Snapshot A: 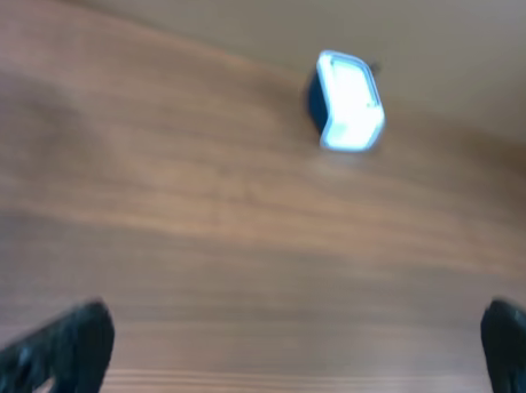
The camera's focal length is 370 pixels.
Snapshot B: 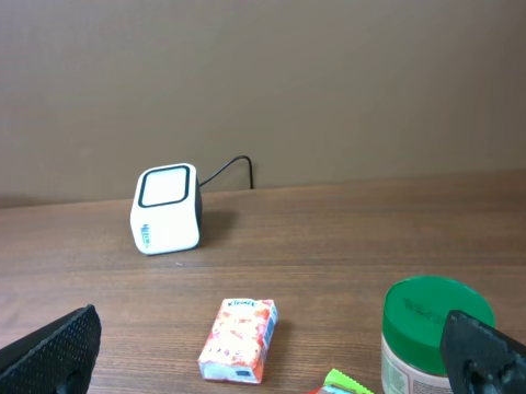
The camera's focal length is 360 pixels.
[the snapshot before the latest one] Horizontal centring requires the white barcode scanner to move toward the left.
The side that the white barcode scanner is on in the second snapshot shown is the left.
